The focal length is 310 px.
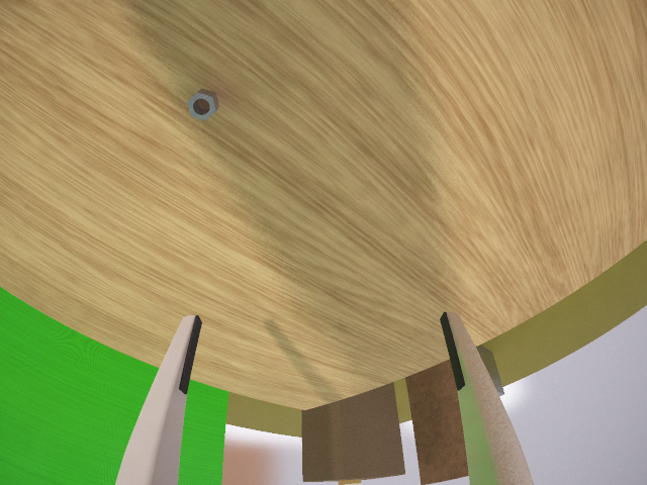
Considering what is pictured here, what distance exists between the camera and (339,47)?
3.47 inches

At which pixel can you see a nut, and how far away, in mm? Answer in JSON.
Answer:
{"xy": [199, 110], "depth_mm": 99}

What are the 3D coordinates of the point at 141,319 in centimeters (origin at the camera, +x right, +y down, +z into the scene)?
(-13.7, 5.8, 20.2)

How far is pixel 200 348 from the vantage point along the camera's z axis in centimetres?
23.3

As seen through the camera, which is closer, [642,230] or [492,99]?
[492,99]

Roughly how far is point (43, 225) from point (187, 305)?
107 mm

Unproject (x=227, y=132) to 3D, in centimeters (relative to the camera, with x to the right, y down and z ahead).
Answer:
(-3.6, -4.1, 10.8)

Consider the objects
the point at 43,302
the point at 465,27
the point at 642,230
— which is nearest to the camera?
the point at 465,27

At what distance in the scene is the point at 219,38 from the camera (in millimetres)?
83

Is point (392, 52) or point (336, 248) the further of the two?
point (336, 248)

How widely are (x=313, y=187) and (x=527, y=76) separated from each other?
0.099 metres

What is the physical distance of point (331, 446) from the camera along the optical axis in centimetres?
172.3

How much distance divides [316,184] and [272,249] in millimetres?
44

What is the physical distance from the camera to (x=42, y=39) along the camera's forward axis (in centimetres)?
6.7

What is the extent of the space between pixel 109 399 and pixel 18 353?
0.171 meters

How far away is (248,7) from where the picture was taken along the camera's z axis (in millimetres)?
76

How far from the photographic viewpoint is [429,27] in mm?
82

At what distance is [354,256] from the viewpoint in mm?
159
